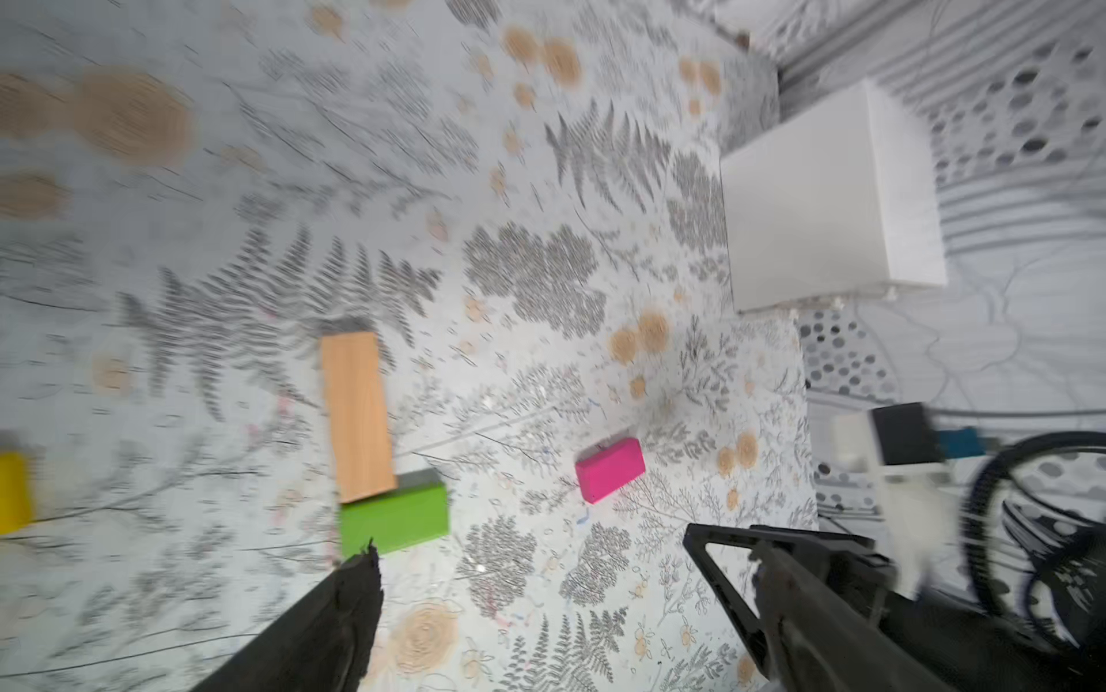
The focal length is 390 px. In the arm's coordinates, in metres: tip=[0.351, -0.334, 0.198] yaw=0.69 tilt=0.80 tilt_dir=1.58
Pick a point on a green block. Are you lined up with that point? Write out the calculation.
Green block: pixel (393, 518)
Spot straight below the gripper: (405, 465)
Offset right in the picture ≈ -0.008 m
Offset up in the picture ≈ -0.027 m
Picture right, in the arm's axes = (cos(yaw), sin(yaw)) = (cos(0.69), sin(0.69)) = (0.771, 0.637)
Picture up, in the arm's axes = (-sin(yaw), cos(yaw)) = (-0.637, 0.771)
Move = offset right × picture right + offset up × picture up = -0.008 × (0.771, 0.637) + (-0.027) × (-0.637, 0.771) = (0.011, -0.026) m
Goal = tip + move = (0.351, -0.334) + (0.011, -0.026) = (0.362, -0.360) m
Distance to move = √(0.011² + (-0.026)²) = 0.028 m
Lined up (within 0.02 m)? 0.028 ≥ 0.02, so no
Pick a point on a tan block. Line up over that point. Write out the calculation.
Tan block: pixel (358, 416)
Spot straight below the gripper: (405, 465)
Offset right in the picture ≈ -0.030 m
Offset up in the picture ≈ 0.030 m
Picture right, in the arm's axes = (cos(yaw), sin(yaw)) = (cos(0.69), sin(0.69)) = (0.771, 0.637)
Picture up, in the arm's axes = (-sin(yaw), cos(yaw)) = (-0.637, 0.771)
Move = offset right × picture right + offset up × picture up = -0.030 × (0.771, 0.637) + 0.030 × (-0.637, 0.771) = (-0.042, 0.004) m
Goal = tip + move = (0.351, -0.334) + (-0.042, 0.004) = (0.309, -0.330) m
Distance to move = √((-0.042)² + 0.004²) = 0.042 m
Already lined up (within 0.02 m)? 0.042 ≥ 0.02, so no
